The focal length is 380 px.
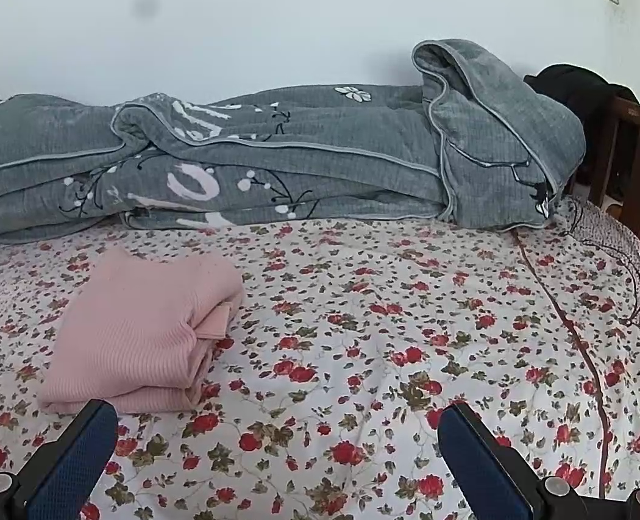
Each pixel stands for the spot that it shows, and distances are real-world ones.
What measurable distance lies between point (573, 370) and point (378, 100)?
2.345 ft

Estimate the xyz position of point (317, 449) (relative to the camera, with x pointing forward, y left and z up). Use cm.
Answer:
(27.3, 0.0, -15.0)

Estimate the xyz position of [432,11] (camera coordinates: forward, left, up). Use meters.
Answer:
(0.799, -0.309, 0.651)

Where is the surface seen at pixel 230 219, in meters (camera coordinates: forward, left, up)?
(0.653, 0.158, 0.074)

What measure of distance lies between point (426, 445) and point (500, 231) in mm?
501

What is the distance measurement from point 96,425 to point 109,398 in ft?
0.805

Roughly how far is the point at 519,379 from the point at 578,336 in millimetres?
135

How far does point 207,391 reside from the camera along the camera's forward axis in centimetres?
32.1

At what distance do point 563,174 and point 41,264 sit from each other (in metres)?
1.007

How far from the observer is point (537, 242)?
2.026ft

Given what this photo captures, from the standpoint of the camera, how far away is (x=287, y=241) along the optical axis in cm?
60.6

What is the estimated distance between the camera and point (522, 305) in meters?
0.439

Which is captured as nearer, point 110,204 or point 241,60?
point 110,204

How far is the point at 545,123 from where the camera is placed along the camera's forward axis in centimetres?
57.6

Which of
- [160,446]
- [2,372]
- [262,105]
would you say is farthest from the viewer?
[262,105]

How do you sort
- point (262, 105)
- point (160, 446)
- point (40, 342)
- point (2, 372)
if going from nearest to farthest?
1. point (160, 446)
2. point (2, 372)
3. point (40, 342)
4. point (262, 105)

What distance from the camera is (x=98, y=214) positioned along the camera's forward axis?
2.110 feet

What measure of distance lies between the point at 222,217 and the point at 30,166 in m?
0.413

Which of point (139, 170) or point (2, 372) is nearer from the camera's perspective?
point (2, 372)

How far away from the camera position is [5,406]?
276 millimetres

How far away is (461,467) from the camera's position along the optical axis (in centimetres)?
9.2

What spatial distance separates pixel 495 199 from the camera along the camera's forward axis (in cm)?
61.3

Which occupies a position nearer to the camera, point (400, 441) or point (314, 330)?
point (400, 441)
